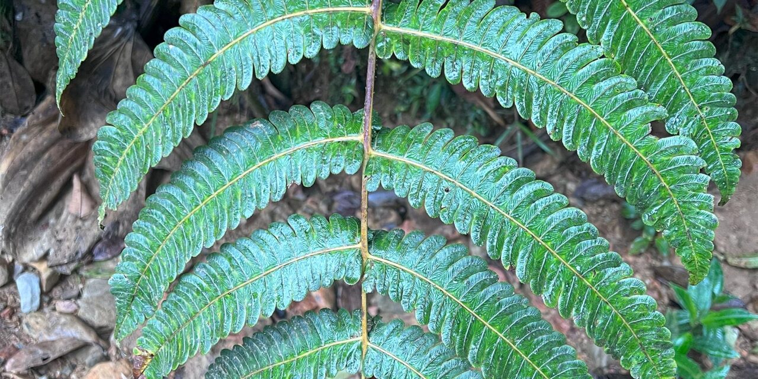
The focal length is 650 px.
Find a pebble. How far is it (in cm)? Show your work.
Pixel: (98, 305)
Opposite edges: (92, 279), (102, 329)
Span in pixels = sqrt((102 - 92)**2 + (329 - 279)**2) = 51 px
Physical span ~ 3.6 cm
Depth = focal length * physical span / span in pixels = 650 * 3.6 / 51 = 45.9 cm
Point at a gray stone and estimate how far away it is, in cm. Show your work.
Pixel: (58, 327)
Opposite edges: (22, 321), (107, 343)
Span in pixels = sqrt((107 - 22)**2 + (343 - 321)**2) = 88 px
Physical span ~ 6.0 cm
Depth = focal length * physical span / span in pixels = 650 * 6.0 / 88 = 44.3 cm
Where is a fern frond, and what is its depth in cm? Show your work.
Pixel: (227, 195)
Opposite edges: (111, 286), (343, 107)
Span in pixels = sqrt((343 - 111)**2 + (286 - 107)**2) = 293 px
Physical span ~ 14.0 cm
Depth = focal length * physical span / span in pixels = 650 * 14.0 / 293 = 31.1 cm
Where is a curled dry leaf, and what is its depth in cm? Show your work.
Pixel: (102, 80)
Opposite edges: (69, 137), (134, 23)
Span in pixels = sqrt((134 - 69)**2 + (137 - 23)**2) = 131 px
Physical span ~ 8.7 cm
Depth = focal length * physical span / span in pixels = 650 * 8.7 / 131 = 43.2 cm
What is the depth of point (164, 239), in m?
0.31
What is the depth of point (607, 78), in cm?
29.0
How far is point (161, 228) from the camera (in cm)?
31.1
